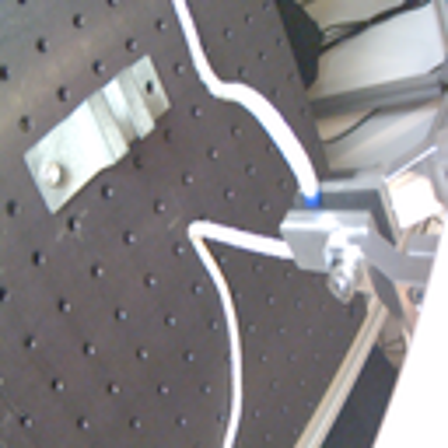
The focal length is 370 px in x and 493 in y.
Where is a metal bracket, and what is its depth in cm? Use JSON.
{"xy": [99, 134], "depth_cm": 18.4}
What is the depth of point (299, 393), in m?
0.32
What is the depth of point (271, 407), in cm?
29.8
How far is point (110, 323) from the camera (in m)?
0.21
